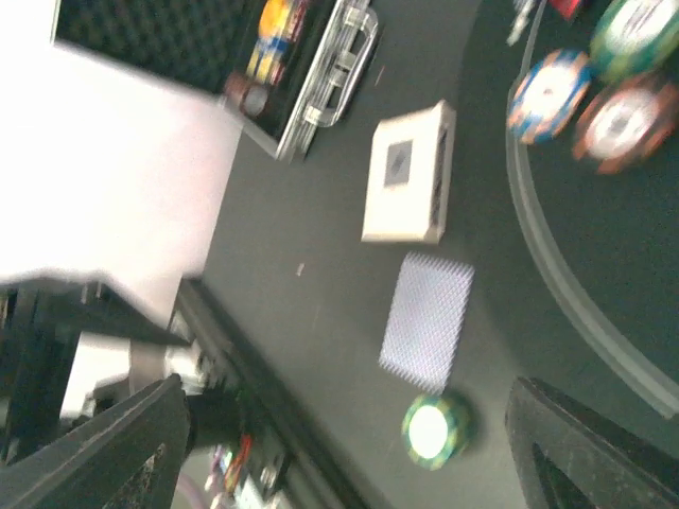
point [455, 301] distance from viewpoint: 28 centimeters
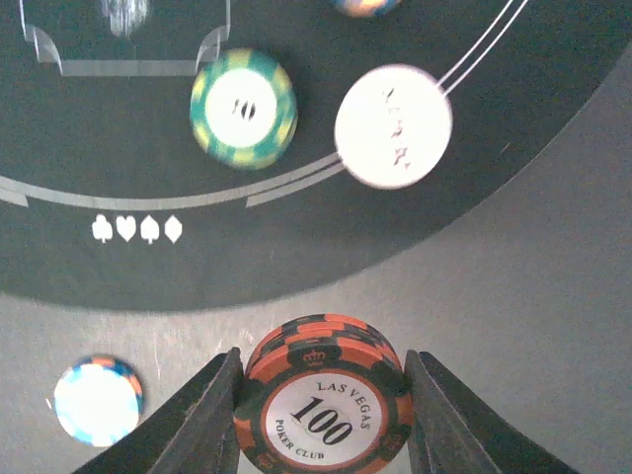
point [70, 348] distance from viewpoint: 18 centimeters
